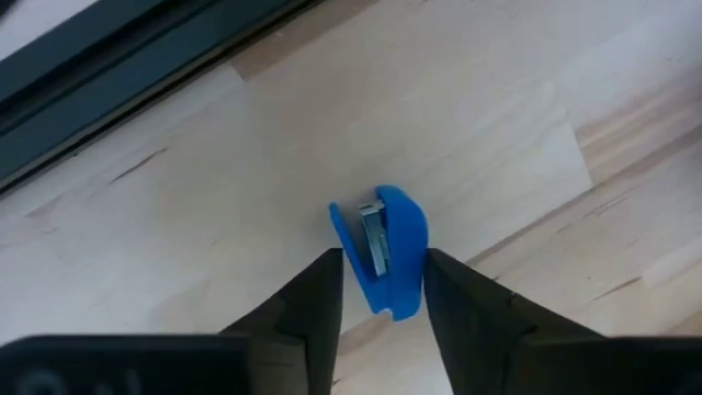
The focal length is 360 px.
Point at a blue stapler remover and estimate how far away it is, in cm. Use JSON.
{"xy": [388, 272], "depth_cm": 10.7}
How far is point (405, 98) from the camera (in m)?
0.11
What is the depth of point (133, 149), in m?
0.10
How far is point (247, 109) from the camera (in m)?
0.10
